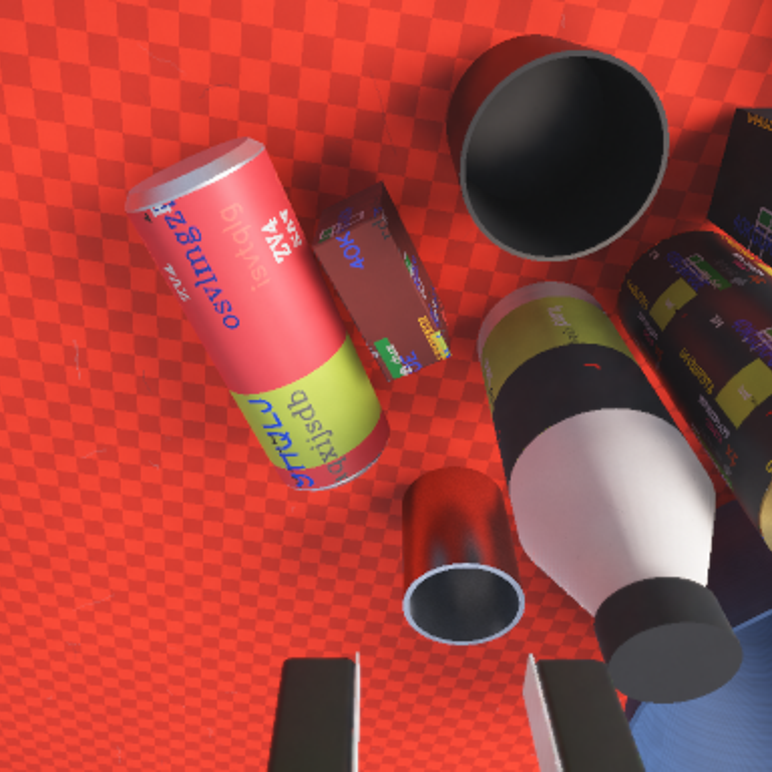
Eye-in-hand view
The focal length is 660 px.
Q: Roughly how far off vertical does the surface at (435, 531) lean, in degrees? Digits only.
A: 0
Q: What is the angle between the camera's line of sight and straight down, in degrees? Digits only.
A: 32
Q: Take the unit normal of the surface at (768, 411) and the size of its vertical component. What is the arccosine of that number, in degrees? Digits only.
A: 90
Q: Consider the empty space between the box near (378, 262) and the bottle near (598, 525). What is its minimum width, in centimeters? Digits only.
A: 2
